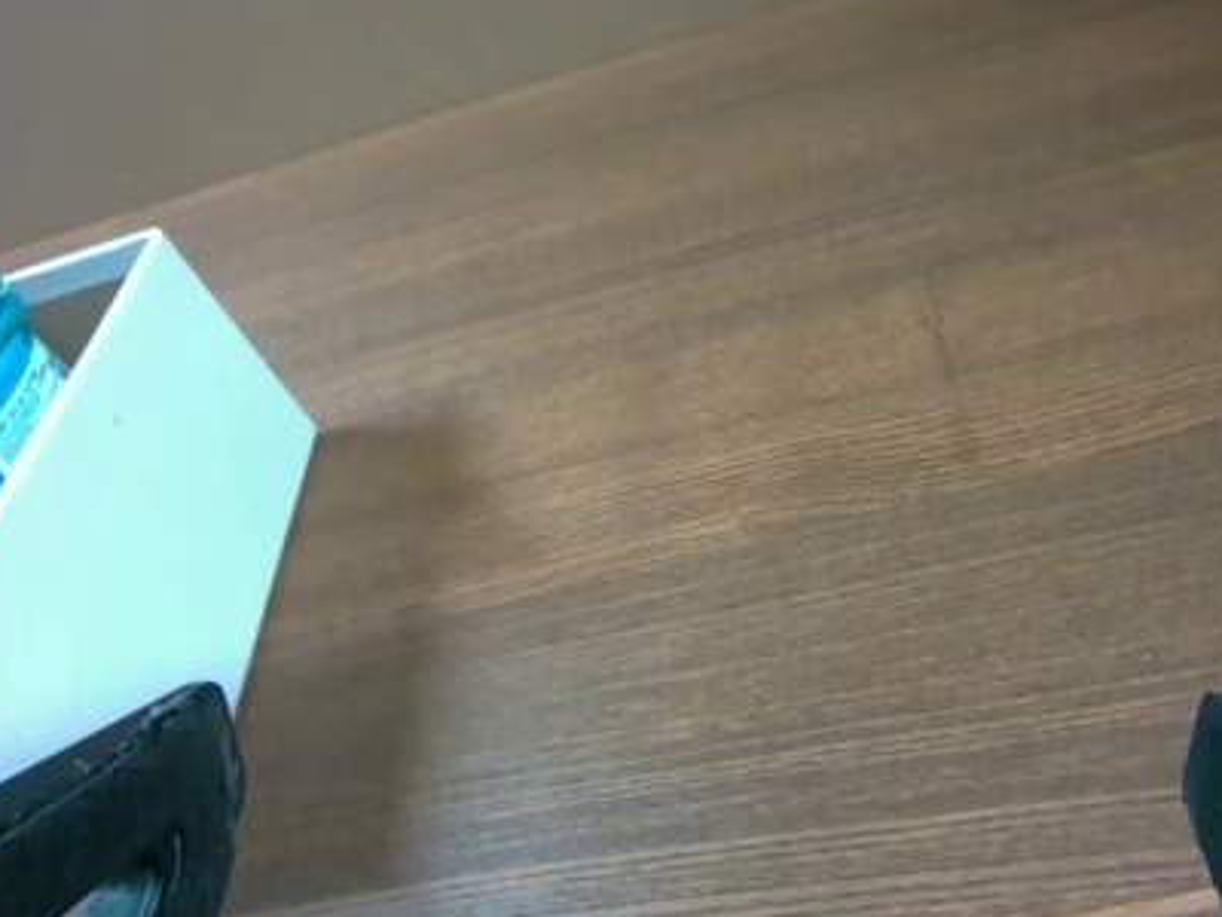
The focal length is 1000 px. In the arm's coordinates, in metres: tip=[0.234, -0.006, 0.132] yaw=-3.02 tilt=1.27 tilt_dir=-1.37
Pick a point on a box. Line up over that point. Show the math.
Box: at (93, 606)
Going straight down, the gripper lands: below the picture
Error right in the picture ≈ -0.199 m
Error up in the picture ≈ 0.103 m
Picture right, in the arm's axes = (cos(yaw), sin(yaw)) = (cos(-3.02), sin(-3.02)) = (-0.993, -0.121)
Picture up, in the arm's axes = (-sin(yaw), cos(yaw)) = (0.121, -0.993)
Move = error right · picture right + error up · picture up = -0.199 · (-0.993, -0.121) + 0.103 · (0.121, -0.993) = (0.210, -0.078) m
Goal = tip + move = (0.234, -0.006) + (0.210, -0.078) = (0.444, -0.084) m
Distance to move = √(0.210² + (-0.078)²) = 0.224 m
Lined up before moving (within 0.02 m)? 0.224 ≥ 0.02, so no
